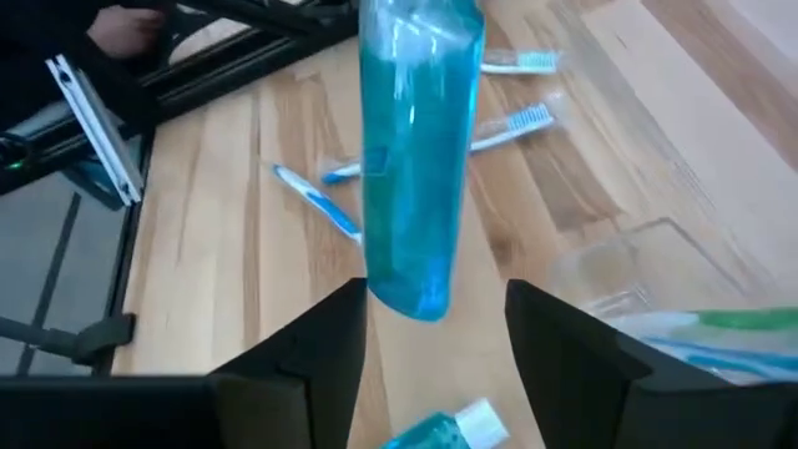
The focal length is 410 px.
<question>If you sort the white cap at <483, 430> and the blue-white toothbrush at <314, 197> by negative x ascending, which is at index 0, the white cap at <483, 430> or the blue-white toothbrush at <314, 197>?</question>
<answer>The white cap.</answer>
<question>Would a left-to-right scan of this photo reach the white cap at <483, 430> before the blue-white toothbrush at <314, 197>?</question>
<answer>No.</answer>
<question>If the image were displayed upside down on a monitor, which of the mouthwash bottle at <422, 35> or the blue-white toothbrush at <314, 197> would a viewer see further down the screen?</question>
<answer>The mouthwash bottle.</answer>
<question>If the mouthwash bottle at <422, 35> and the white cap at <483, 430> swapped places, would the mouthwash bottle at <422, 35> end up farther from the camera than it is now?</question>
<answer>Yes.</answer>
